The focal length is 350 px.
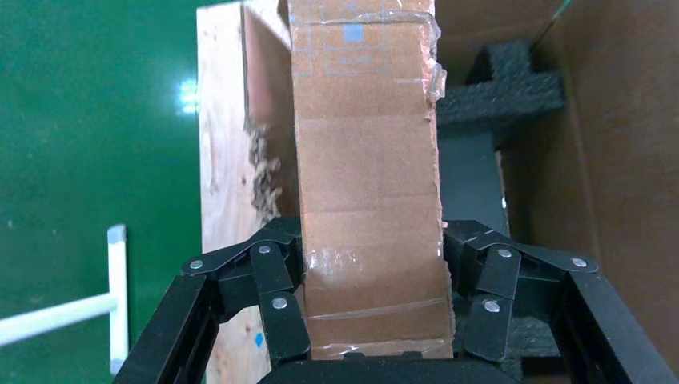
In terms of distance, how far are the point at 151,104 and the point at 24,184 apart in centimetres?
25.5

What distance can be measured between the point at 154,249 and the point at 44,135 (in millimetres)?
252

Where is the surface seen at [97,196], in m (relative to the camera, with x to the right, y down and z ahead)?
(-0.370, 0.000, 0.525)

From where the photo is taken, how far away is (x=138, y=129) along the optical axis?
20.02 inches

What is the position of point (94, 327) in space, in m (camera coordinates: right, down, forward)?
(-0.385, 0.207, 0.541)

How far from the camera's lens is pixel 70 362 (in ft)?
1.820

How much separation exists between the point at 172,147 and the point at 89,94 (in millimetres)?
161

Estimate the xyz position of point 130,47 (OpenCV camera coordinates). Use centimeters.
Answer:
(-30.7, -21.8, 50.6)

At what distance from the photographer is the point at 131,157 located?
0.512 meters

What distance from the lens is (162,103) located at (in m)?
0.500

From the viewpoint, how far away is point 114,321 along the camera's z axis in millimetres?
528

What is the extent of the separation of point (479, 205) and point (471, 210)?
14 mm

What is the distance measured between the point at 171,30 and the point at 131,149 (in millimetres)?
181

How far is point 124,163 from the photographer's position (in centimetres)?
51.5

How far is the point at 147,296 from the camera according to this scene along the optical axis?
0.520 meters

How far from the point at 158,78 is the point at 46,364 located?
50.0 centimetres

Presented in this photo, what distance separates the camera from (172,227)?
507 millimetres

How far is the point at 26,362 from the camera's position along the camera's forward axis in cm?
57.0
